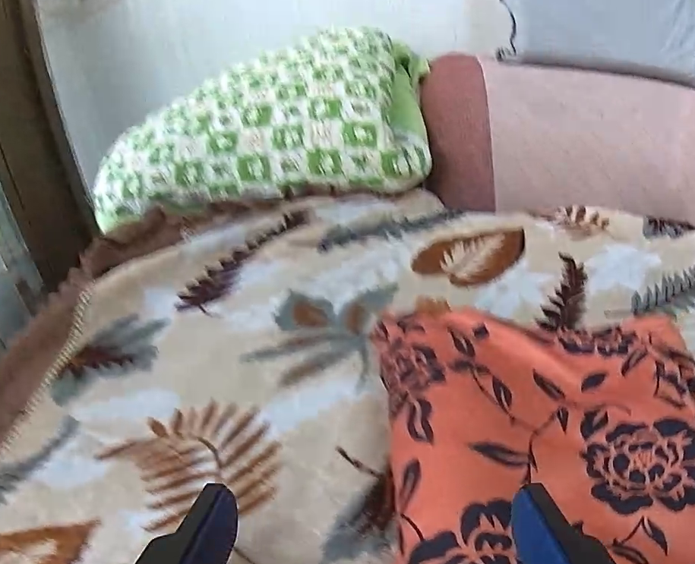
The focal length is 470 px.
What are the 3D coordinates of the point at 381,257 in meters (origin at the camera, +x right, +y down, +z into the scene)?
(0.039, -0.028, 0.540)

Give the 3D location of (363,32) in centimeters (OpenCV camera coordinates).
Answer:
(2.2, -44.8, 74.6)

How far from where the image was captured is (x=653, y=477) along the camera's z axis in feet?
0.68

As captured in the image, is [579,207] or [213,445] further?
[579,207]

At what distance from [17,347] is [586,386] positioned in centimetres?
59.9

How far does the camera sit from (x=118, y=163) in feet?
2.18

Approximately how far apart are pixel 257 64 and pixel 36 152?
618 millimetres

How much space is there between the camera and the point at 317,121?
0.60 metres

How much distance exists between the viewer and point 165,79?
3.216 ft

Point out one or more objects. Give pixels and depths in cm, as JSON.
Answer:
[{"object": "pink bolster", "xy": [632, 151], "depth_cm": 60.0}, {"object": "green checked pillow", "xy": [260, 143], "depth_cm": 61.7}, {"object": "leaf-patterned blanket", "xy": [191, 424], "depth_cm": 35.1}]

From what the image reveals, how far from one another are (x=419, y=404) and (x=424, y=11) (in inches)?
32.93

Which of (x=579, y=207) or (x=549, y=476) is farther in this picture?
(x=579, y=207)

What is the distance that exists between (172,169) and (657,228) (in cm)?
69.8

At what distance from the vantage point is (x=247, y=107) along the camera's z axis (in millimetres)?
634

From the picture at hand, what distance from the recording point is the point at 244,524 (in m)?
0.25

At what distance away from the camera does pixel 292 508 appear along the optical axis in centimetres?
27.0

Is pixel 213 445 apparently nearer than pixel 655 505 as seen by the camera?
No

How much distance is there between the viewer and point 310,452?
1.040 feet
